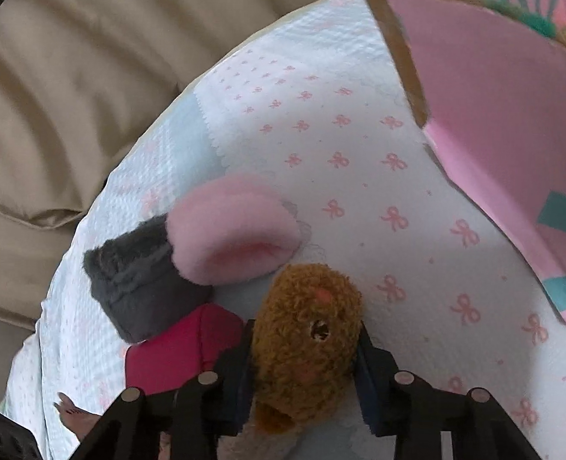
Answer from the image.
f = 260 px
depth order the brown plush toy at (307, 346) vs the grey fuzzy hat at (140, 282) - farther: the grey fuzzy hat
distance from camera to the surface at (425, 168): 12.7 cm
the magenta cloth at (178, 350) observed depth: 11.4 cm
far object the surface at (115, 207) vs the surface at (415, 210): the surface at (115, 207)
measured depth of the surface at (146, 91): 53.0 cm
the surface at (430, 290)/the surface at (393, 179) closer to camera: the surface at (430, 290)
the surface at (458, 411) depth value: 5.2 cm
